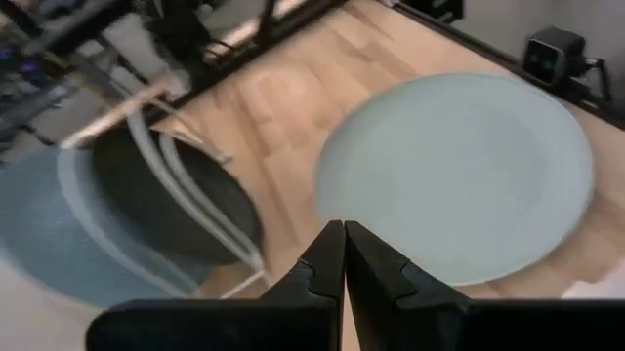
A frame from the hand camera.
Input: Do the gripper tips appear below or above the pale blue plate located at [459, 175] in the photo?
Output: below
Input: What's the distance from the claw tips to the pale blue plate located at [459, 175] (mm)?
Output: 259 mm
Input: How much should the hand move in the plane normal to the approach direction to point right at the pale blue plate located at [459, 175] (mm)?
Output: right 138 mm and down 53 mm
